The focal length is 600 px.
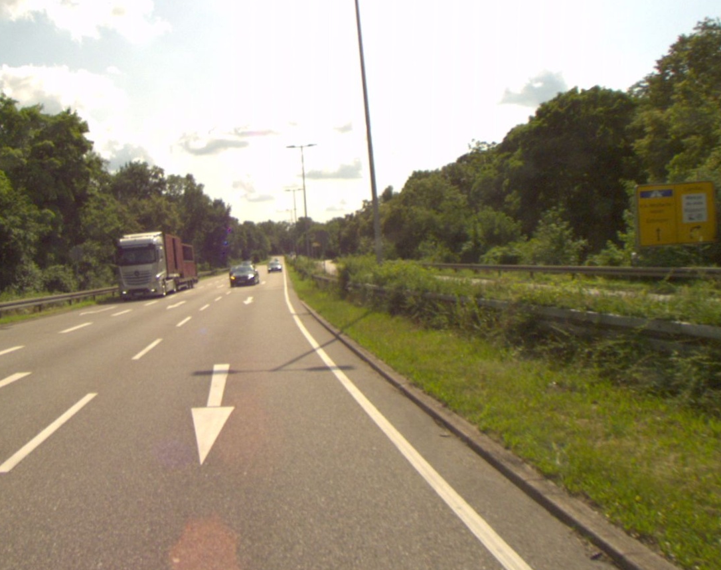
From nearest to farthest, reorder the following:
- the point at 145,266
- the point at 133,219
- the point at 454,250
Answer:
the point at 145,266, the point at 133,219, the point at 454,250

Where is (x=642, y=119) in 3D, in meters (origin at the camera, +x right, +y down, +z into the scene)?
(23.09, -14.30, 59.29)

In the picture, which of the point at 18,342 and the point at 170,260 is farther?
the point at 170,260

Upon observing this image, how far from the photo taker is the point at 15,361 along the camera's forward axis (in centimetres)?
1091

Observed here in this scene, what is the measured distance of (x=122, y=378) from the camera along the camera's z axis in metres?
8.90

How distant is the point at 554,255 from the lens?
142 feet

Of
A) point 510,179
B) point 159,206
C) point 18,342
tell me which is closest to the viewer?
point 18,342

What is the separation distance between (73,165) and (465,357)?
37.0 metres

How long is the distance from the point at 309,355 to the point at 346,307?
7.60 metres

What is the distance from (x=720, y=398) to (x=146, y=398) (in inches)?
232

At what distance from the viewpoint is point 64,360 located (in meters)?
10.9

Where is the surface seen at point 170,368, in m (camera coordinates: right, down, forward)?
(-3.25, 1.42, 9.76)

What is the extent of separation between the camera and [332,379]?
8922 millimetres

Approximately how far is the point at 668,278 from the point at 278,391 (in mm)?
18945

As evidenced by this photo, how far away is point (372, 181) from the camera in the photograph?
17.0 metres

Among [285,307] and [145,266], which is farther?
[145,266]

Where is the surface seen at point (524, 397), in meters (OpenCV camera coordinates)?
(1.57, 1.16, 6.86)

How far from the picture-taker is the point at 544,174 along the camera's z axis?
64.2 metres

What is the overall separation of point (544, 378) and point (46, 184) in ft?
118

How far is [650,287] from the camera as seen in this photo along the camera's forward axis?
24018mm

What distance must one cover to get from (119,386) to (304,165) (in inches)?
1544

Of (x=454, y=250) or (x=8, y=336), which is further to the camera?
(x=454, y=250)

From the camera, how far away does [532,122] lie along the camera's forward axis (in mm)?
70631
